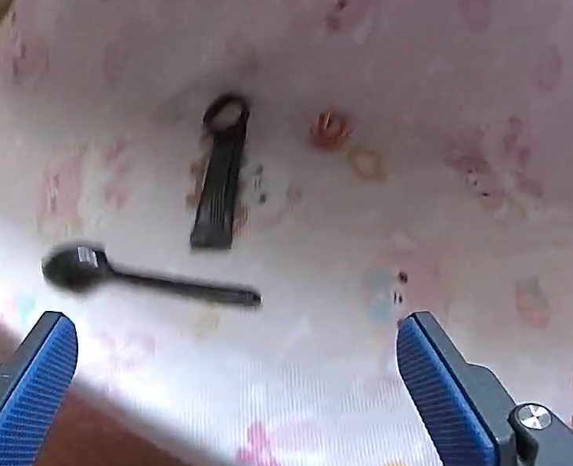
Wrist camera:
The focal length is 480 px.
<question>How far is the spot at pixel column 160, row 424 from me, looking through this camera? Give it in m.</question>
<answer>0.189 m.</answer>
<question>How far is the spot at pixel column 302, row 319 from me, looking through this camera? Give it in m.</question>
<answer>0.225 m.</answer>
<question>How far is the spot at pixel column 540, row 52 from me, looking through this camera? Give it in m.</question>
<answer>0.247 m.</answer>
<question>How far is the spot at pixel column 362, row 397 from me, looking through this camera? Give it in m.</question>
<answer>0.199 m.</answer>
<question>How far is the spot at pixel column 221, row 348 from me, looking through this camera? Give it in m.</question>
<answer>0.213 m.</answer>
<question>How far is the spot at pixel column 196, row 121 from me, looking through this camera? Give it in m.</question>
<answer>0.328 m.</answer>
